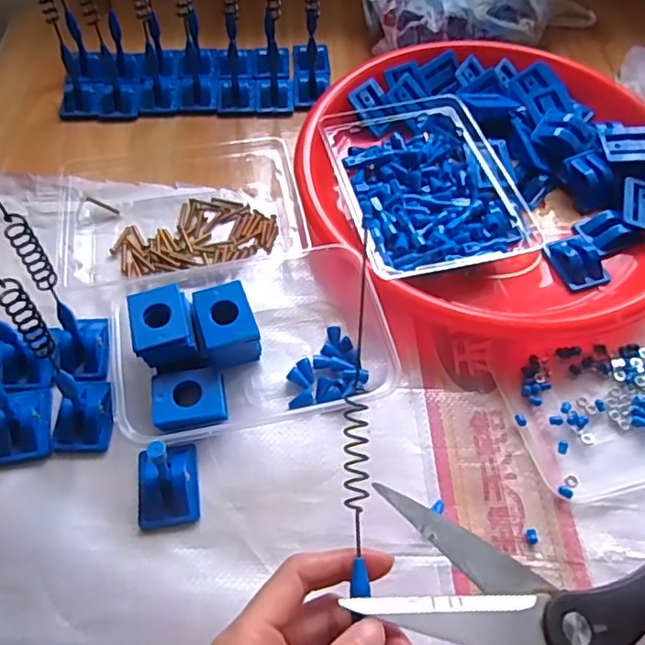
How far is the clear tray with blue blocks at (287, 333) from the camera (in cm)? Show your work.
Edge pixels: (116, 373), (385, 314)
Physical span: about 18.0 cm
Span in pixels = sqrt((385 - 116)^2 + (373 - 314)^2) = 275 px
Focal length: about 610 px
Depth = focal length * physical span / span in pixels = 610 * 18.0 / 275 = 39.9 cm
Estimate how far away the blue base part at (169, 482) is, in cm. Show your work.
Edge pixels: (161, 442), (161, 531)
Physical span: about 5.0 cm
Span in pixels = 531 - 442 = 89 px
Depth = focal length * physical span / span in pixels = 610 * 5.0 / 89 = 34.3 cm
